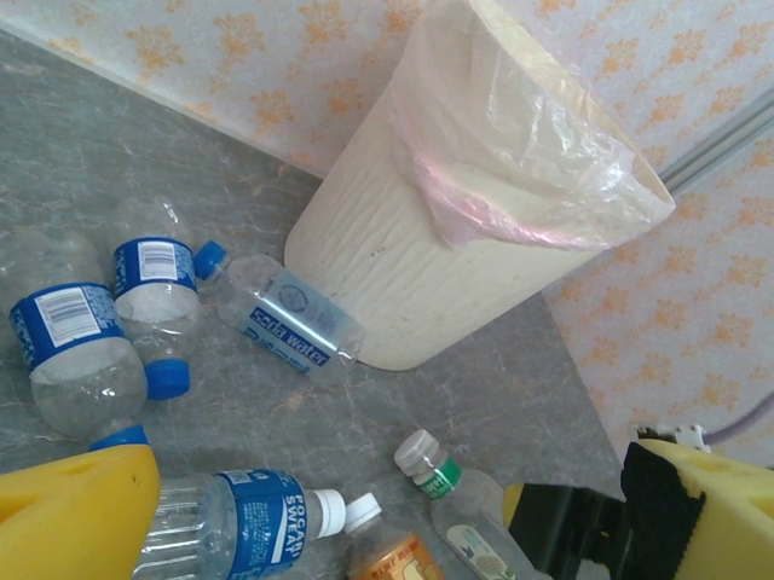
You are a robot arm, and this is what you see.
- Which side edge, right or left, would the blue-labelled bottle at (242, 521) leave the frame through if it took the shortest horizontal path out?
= left
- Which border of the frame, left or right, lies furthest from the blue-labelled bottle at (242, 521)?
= right
